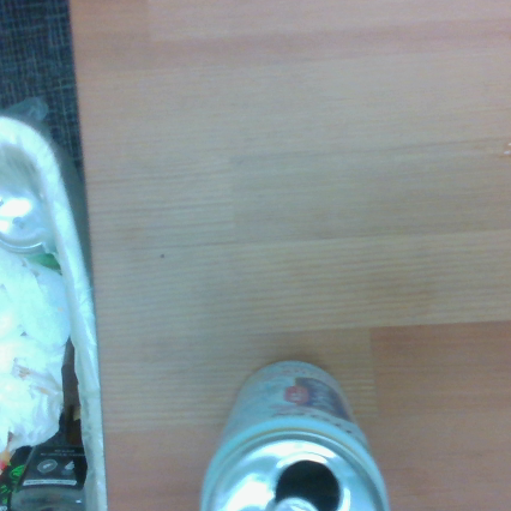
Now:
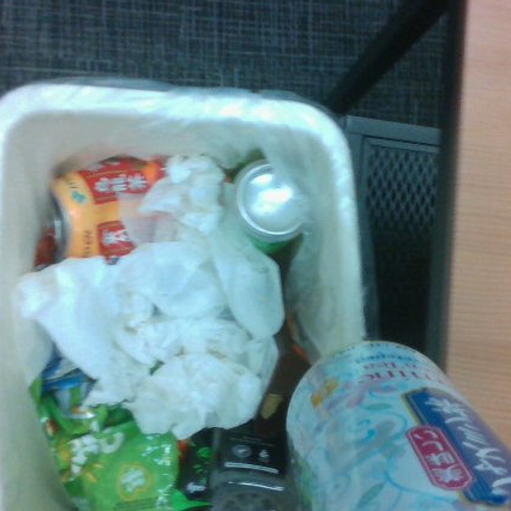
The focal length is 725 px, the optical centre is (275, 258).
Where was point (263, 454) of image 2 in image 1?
[69, 465]
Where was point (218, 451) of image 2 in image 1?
[26, 469]
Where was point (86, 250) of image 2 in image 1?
out of view
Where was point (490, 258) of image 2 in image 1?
[128, 255]
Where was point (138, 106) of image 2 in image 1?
out of view
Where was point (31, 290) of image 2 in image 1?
out of view
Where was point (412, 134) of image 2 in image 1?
hidden
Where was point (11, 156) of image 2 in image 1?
out of view
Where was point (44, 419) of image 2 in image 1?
out of view
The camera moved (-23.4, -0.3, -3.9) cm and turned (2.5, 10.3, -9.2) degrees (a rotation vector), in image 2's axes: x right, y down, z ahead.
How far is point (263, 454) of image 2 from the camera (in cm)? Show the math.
In image 1: (69, 465)
Lens distortion: small
Corrected for the turn = (69, 465) rotated by (-2.5, -10.3, 9.2) degrees = (-122, 467)
Shift in x = -122 − 263 = -385 px
Pixels from centre = -122 − 275 = -397 px
Depth = (focal length × move right − pixels from centre × move ahead) / shift = (725 × (-23.4) − (-397) × (-3.9)) / (-385) = (-16965 − 1548.3) / (-385) = -18513.3 / (-385) = 48.1 cm
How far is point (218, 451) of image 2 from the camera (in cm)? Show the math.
In image 1: (26, 469)
Lens distortion: small
Corrected for the turn = (26, 469) rotated by (-2.5, -10.3, 9.2) degrees = (-173, 466)
Shift in x = -173 − 218 = -391 px
Pixels from centre = -173 − 275 = -448 px
Depth = (focal length × move right − pixels from centre × move ahead) / shift = (725 × (-23.4) − (-448) × (-3.9)) / (-391) = (-16965 − 1747.2) / (-391) = -18712.2 / (-391) = 47.9 cm
